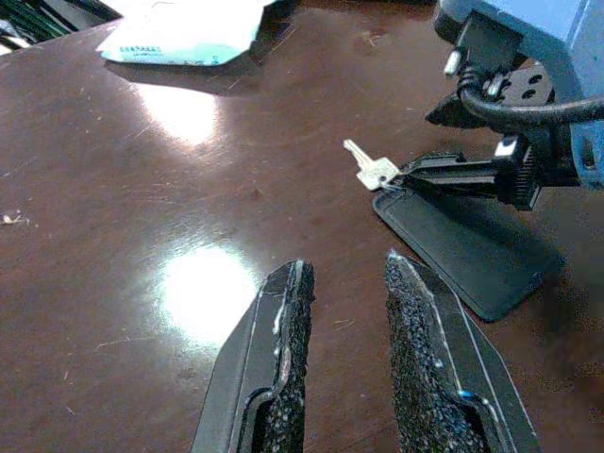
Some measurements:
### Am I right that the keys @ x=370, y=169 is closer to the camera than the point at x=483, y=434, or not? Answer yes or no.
no

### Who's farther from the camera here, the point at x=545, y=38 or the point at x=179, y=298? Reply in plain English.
That would be the point at x=179, y=298.

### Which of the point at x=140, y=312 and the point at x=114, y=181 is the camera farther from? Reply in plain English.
The point at x=114, y=181, it's more distant.

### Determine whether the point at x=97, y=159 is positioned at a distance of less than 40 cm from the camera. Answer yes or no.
yes

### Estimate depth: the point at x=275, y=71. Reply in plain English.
Close to 35.1 cm.

